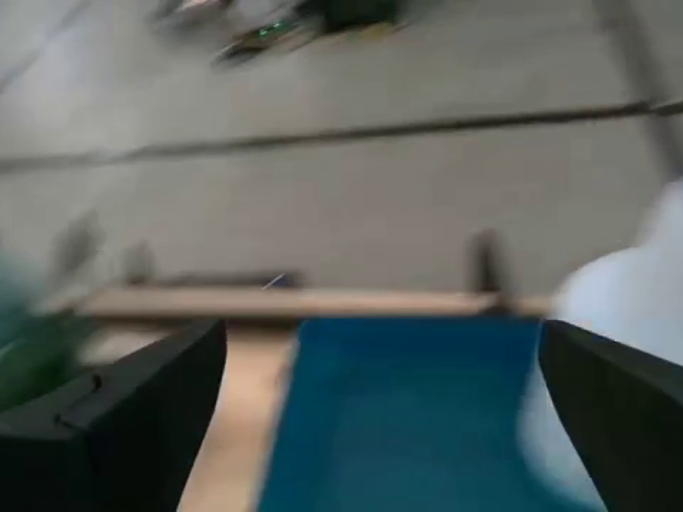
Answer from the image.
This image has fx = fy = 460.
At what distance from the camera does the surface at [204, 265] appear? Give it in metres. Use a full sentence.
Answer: The surface at [204, 265] sits 1.74 metres from the camera.
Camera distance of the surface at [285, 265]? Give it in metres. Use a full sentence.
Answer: Along the camera's viewing axis, the surface at [285, 265] is 1.65 metres out.
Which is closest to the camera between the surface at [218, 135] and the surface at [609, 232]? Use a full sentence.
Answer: Depth-wise, of the surface at [218, 135] and the surface at [609, 232], the nearer is the surface at [609, 232].
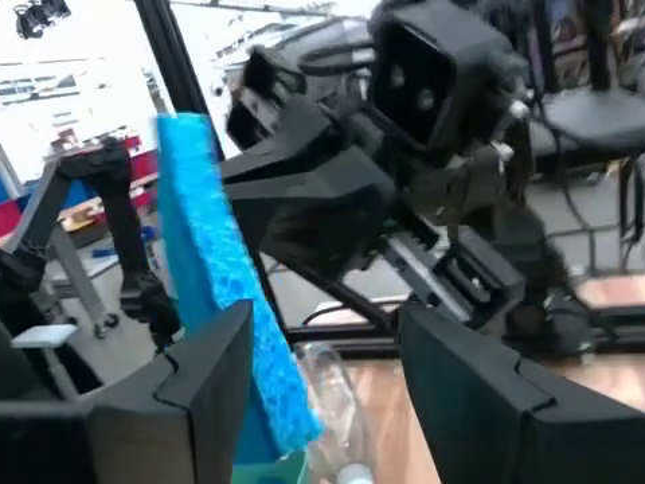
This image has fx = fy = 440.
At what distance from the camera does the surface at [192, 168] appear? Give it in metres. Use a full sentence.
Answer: The surface at [192, 168] sits 0.13 metres from the camera.
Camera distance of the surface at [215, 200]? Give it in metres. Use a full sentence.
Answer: Along the camera's viewing axis, the surface at [215, 200] is 0.13 metres out.
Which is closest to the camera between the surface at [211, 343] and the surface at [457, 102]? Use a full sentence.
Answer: Depth-wise, of the surface at [211, 343] and the surface at [457, 102], the nearer is the surface at [211, 343].
